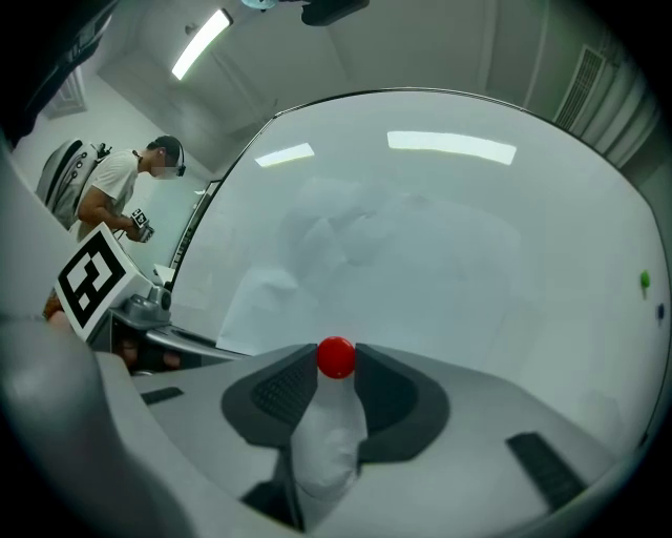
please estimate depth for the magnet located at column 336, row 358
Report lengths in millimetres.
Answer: 105 mm
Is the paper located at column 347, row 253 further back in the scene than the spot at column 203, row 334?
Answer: no
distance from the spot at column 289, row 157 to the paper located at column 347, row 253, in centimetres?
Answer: 21.3 cm
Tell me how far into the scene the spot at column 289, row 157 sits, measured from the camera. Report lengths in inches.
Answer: 9.0 in
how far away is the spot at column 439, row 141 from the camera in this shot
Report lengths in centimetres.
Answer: 14.5 cm
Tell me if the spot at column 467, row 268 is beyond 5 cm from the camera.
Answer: yes
